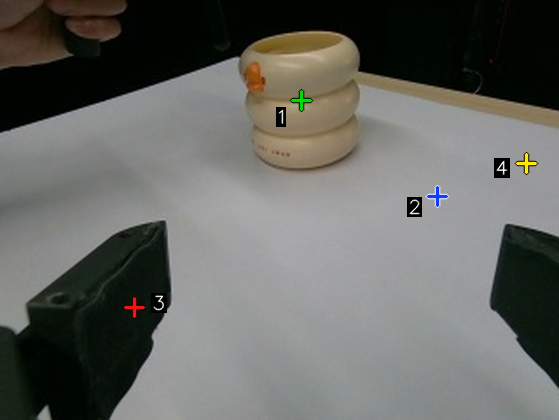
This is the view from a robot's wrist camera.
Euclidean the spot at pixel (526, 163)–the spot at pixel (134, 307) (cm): 33
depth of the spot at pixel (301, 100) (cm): 30
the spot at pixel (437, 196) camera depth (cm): 28
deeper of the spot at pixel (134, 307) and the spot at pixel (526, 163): spot at pixel (526, 163)
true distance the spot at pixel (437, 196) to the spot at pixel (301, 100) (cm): 13
